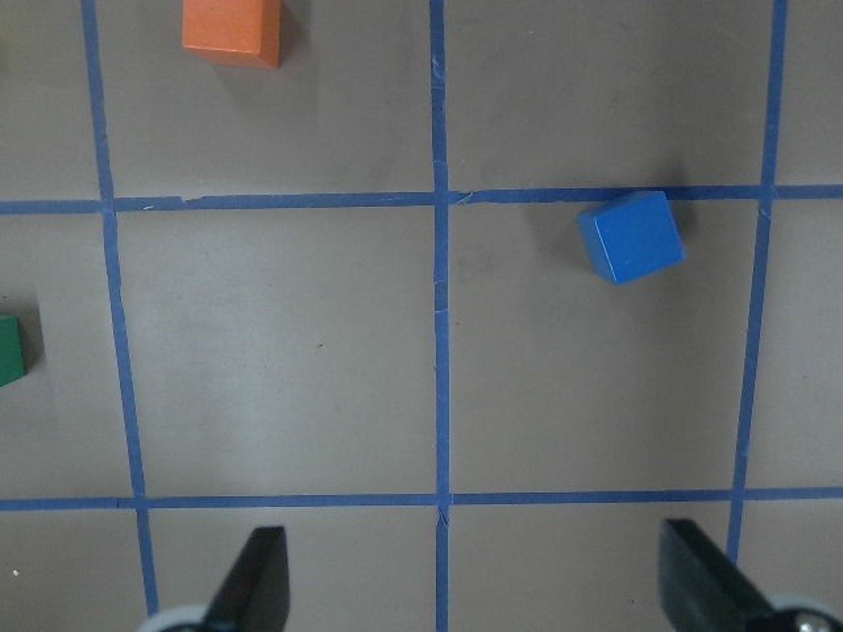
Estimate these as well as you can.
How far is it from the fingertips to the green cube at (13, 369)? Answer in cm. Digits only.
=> 43.5
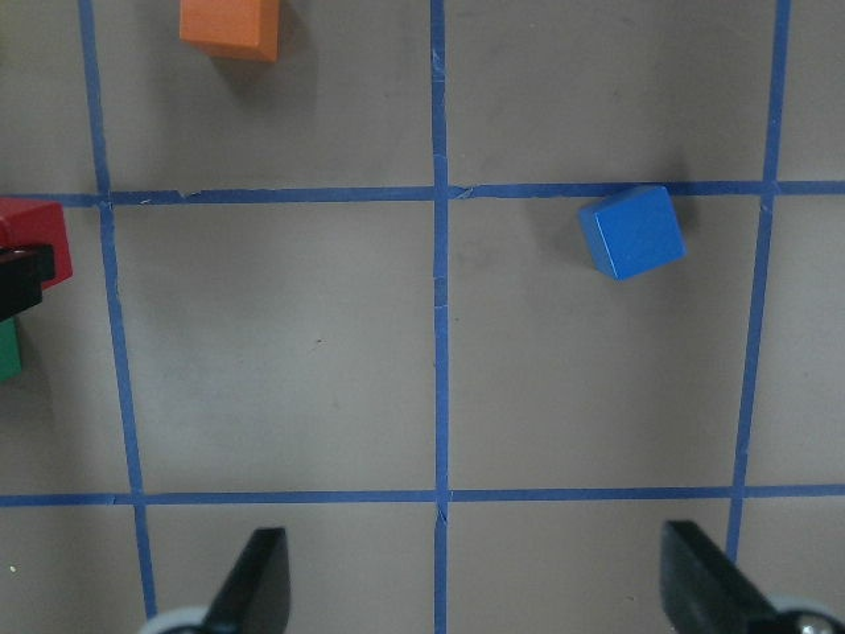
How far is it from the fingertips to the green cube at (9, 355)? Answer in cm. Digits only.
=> 43.7
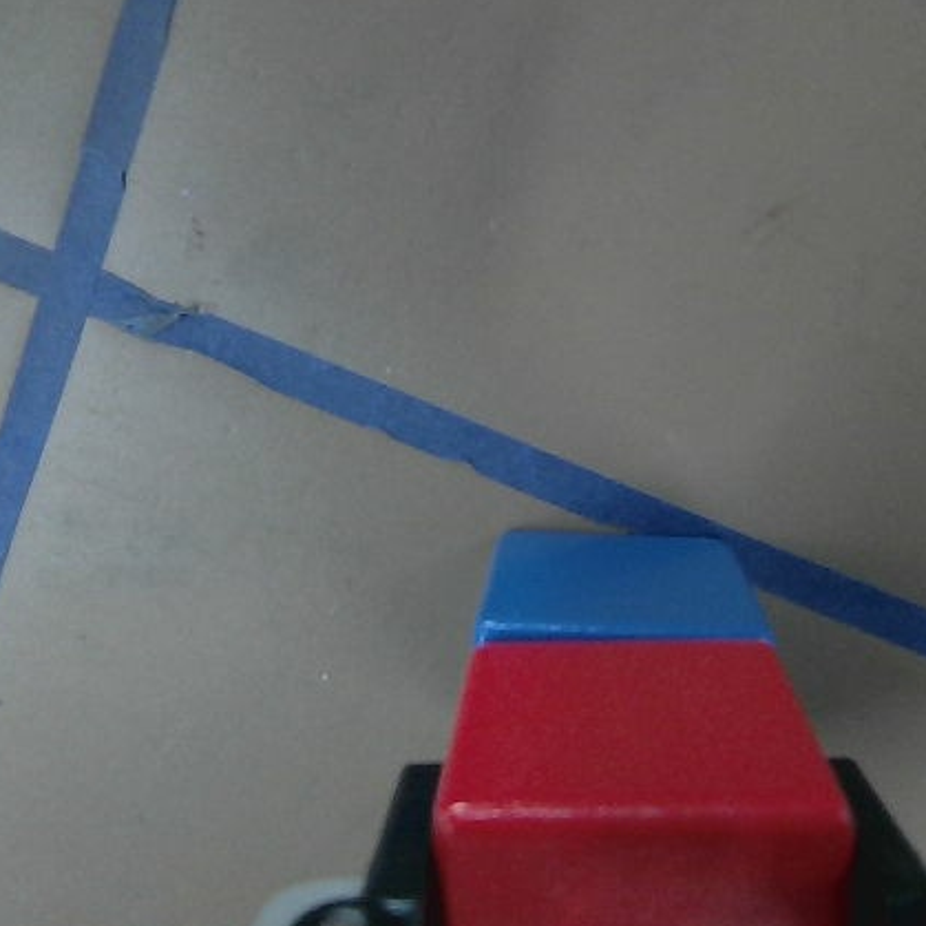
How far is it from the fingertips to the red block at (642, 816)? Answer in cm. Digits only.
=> 4.1
